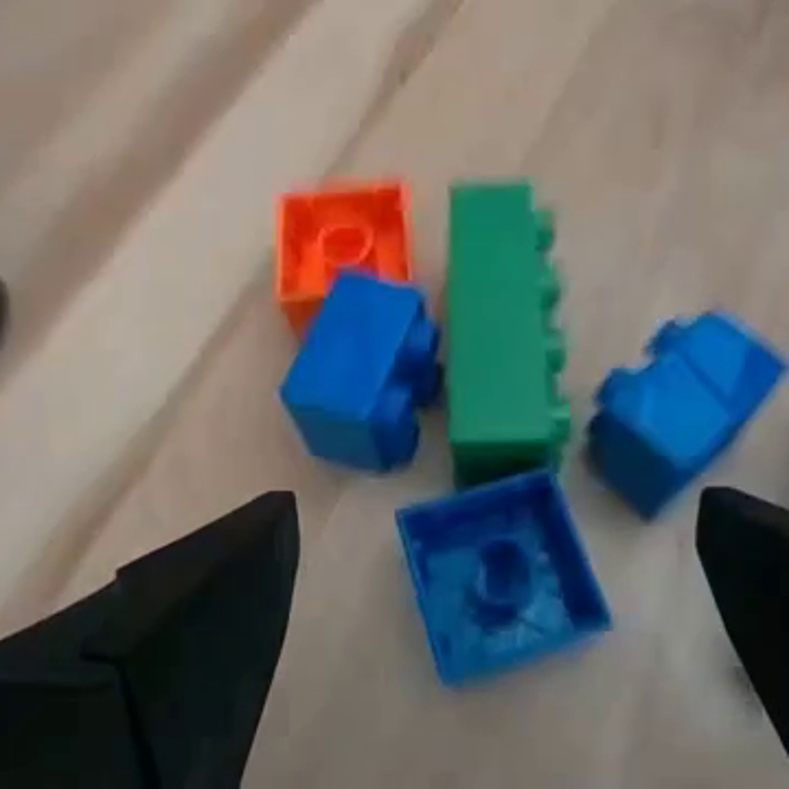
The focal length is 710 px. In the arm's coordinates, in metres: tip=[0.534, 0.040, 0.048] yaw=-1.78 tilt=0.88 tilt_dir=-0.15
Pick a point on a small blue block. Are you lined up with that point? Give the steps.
Small blue block: pixel (680, 404)
Spot straight below the gripper: (498, 566)
Error right in the image ≈ 0.034 m
Error up in the image ≈ 0.027 m
Image right, in the arm's axes = (cos(yaw), sin(yaw)) = (cos(-1.78), sin(-1.78)) = (-0.208, -0.978)
Image up, in the arm's axes = (-sin(yaw), cos(yaw)) = (0.978, -0.208)
Move = error right × image right + error up × image up = 0.034 × (-0.208, -0.978) + 0.027 × (0.978, -0.208) = (0.019, -0.039) m
Goal = tip + move = (0.534, 0.040) + (0.019, -0.039) = (0.553, 0.001) m
Distance to move = √(0.019² + (-0.039)²) = 0.043 m
Lined up (within 0.02 m)? 0.043 ≥ 0.02, so no
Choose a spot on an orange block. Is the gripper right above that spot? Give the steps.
Orange block: pixel (345, 226)
Spot straight below the gripper: (498, 566)
Error right in the image ≈ -0.034 m
Error up in the image ≈ 0.081 m
Image right, in the arm's axes = (cos(yaw), sin(yaw)) = (cos(-1.78), sin(-1.78)) = (-0.208, -0.978)
Image up, in the arm's axes = (-sin(yaw), cos(yaw)) = (0.978, -0.208)
Move = error right × image right + error up × image up = -0.034 × (-0.208, -0.978) + 0.081 × (0.978, -0.208) = (0.086, 0.016) m
Goal = tip + move = (0.534, 0.040) + (0.086, 0.016) = (0.620, 0.056) m
Distance to move = √(0.086² + 0.016²) = 0.087 m
Lined up (within 0.02 m)? 0.087 ≥ 0.02, so no
